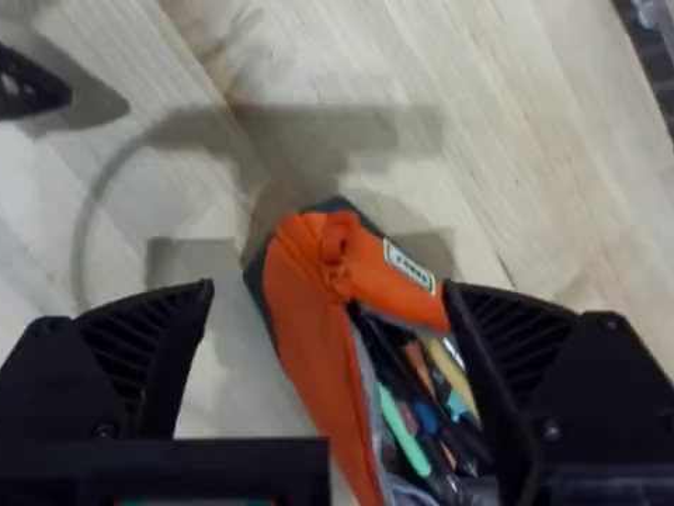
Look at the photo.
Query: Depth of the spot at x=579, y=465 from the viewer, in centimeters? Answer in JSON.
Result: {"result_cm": 10.3}
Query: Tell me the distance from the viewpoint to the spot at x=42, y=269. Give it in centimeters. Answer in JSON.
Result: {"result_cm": 28.6}
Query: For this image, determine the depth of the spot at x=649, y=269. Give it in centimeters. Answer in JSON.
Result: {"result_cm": 35.8}
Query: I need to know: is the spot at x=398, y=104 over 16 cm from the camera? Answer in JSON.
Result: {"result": true}
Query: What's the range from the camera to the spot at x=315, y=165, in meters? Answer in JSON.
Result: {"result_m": 0.300}
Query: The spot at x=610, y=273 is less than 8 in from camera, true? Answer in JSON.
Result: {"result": false}
